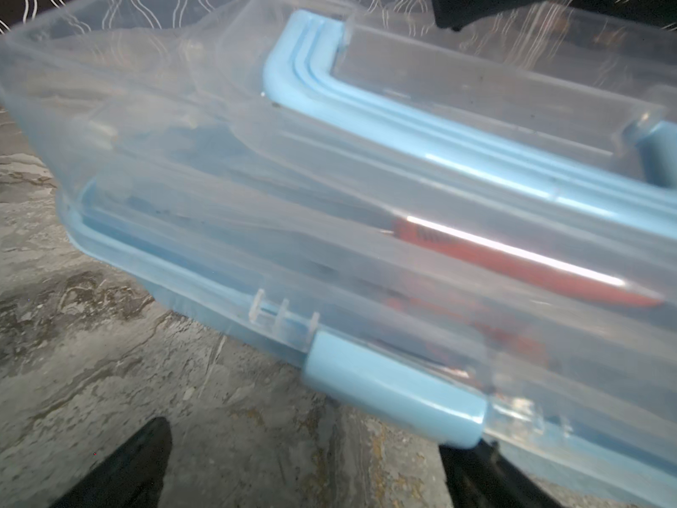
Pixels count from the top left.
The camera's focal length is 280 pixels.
### For this image, determine the depth of the spot at pixel column 58, row 488.
0.112 meters.

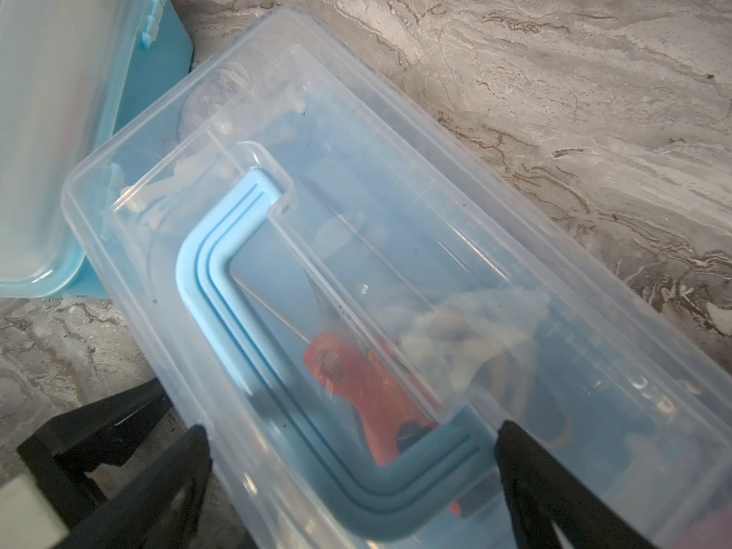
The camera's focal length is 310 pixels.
### For this image, determine the depth of the spot at pixel column 158, row 24.
0.240 meters.

